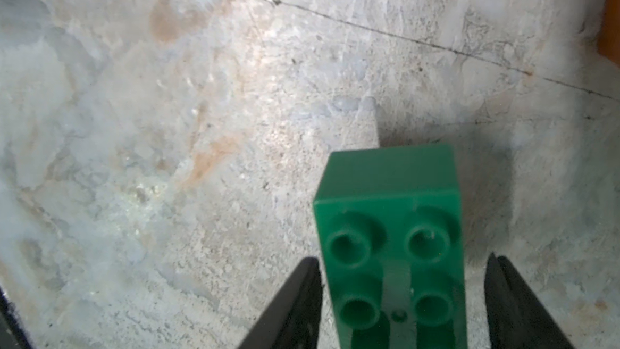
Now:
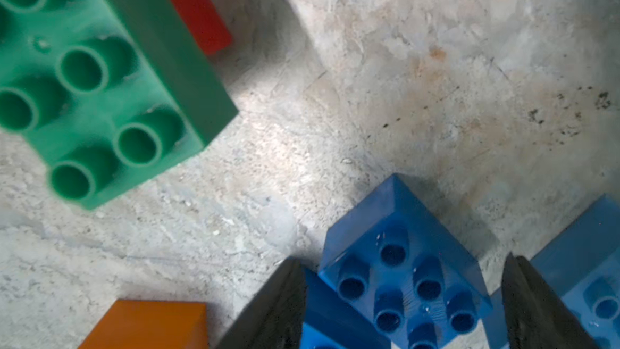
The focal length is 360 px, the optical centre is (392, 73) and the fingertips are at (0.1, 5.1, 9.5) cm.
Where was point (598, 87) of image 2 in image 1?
out of view
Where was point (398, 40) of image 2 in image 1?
[577, 286]
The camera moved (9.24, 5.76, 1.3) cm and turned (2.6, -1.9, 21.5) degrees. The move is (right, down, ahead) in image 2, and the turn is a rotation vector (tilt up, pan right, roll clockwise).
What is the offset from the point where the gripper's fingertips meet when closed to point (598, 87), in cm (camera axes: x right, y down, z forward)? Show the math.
Match in image 1: out of view, so can't triangulate
Depth ≈ 12.0 cm
Right of the camera = (x - centre x) × depth / focal length = (598 - 392) × 12.0 / 360 = 6.9 cm
Down from the camera = (y - centre y) × depth / focal length = (87 - 73) × 12.0 / 360 = 0.5 cm
From the fingertips = (right, down, depth) - fingertips = (6.9, 0.5, 12.0) - (0.1, 5.1, 9.5) = (6.8, -4.6, 2.5) cm
Is that point where the fingertips would close? no
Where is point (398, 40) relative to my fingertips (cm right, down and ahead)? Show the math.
Match in image 1: (577, 286)
Lens distortion: small
Without the rotation = (577, 286) rotated by (-2.6, 1.9, -21.5) degrees = (669, 223)
Shift in x = 669 - 398 = 271 px
Pixels from centre = 669 - 392 = 277 px
Depth = (focal length × move right - pixels from centre × move ahead) / shift = (360 × 9.24 - 277 × 1.3) / 271 = (3326.4 - 360.1) / 271 = 2966.3 / 271 = 10.9 cm
Right of the camera = (x - centre x) × depth / focal length = (398 - 392) × 10.9 / 360 = 0.2 cm
Down from the camera = (y - centre y) × depth / focal length = (40 - 73) × 10.9 / 360 = -1.0 cm
From the fingertips = (right, down, depth) - fingertips = (0.2, -1.0, 10.9) - (0.1, 5.1, 9.5) = (0.1, -6.1, 1.4) cm
Is that point where the fingertips would close? no
